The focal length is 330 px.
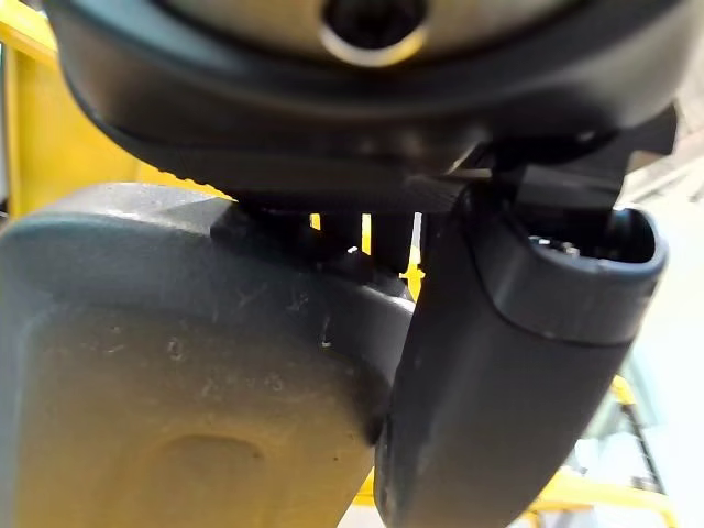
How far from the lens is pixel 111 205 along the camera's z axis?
81mm

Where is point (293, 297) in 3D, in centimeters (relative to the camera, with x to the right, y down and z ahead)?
(-1.9, 0.5, 8.4)

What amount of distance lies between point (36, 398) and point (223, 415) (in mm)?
47

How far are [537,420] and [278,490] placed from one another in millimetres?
76

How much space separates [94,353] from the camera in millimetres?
80

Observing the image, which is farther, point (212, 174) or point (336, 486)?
point (336, 486)

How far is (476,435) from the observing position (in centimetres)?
7.2

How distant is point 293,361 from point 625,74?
0.268 feet

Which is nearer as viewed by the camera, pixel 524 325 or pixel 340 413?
pixel 524 325

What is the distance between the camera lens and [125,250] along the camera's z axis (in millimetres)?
77

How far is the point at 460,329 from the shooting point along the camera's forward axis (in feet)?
0.222

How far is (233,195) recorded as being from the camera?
0.259ft

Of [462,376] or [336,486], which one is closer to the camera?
[462,376]

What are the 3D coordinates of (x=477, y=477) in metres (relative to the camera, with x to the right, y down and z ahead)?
(0.026, 0.047, 0.077)

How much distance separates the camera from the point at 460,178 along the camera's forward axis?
6.7cm

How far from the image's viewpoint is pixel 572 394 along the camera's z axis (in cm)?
6.5

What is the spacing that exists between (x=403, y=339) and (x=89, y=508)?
10.5cm

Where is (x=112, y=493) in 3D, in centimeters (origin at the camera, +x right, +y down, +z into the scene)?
(-7.4, 6.3, 9.6)

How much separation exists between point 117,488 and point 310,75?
0.393 feet

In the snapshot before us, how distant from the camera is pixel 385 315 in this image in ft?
0.308

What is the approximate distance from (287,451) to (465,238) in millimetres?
76
